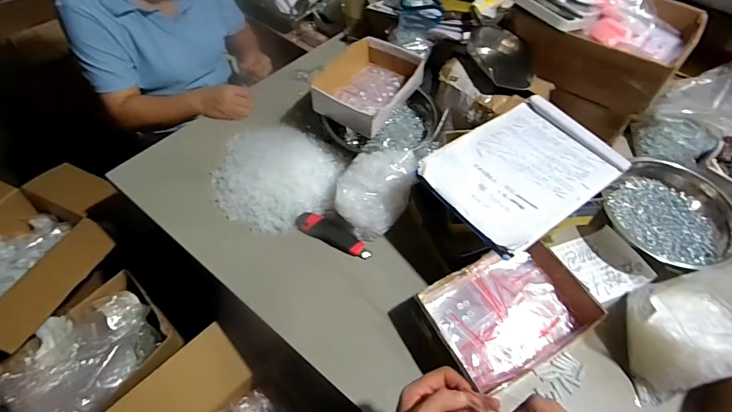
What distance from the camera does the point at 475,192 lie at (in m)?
0.63

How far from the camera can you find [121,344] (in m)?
0.92

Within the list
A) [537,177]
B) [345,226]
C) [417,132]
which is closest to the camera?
[537,177]

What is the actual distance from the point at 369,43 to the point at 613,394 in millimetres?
835

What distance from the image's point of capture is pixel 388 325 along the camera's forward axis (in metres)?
0.67

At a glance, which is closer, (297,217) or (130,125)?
(297,217)

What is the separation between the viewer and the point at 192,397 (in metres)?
0.76

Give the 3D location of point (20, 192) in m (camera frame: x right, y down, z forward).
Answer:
(-0.901, -0.036, 1.098)

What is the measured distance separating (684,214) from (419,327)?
0.60 m

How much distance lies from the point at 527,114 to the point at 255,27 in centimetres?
95.4

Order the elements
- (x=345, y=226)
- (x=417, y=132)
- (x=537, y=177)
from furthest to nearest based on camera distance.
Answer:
(x=417, y=132), (x=345, y=226), (x=537, y=177)

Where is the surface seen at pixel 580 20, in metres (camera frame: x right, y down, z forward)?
(0.425, -0.365, 0.766)

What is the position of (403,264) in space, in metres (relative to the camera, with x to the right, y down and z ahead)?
(0.070, 0.107, 0.723)

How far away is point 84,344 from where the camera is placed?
0.90 m

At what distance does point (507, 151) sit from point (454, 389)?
1.343 feet

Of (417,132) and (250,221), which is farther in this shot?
(417,132)

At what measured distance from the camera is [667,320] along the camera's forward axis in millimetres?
553

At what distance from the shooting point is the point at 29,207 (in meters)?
1.11

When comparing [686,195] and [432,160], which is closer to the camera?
[432,160]

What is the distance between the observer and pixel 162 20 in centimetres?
100.7

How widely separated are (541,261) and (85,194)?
1177 millimetres

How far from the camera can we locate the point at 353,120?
809mm

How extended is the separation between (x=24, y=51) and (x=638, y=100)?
2.11 meters
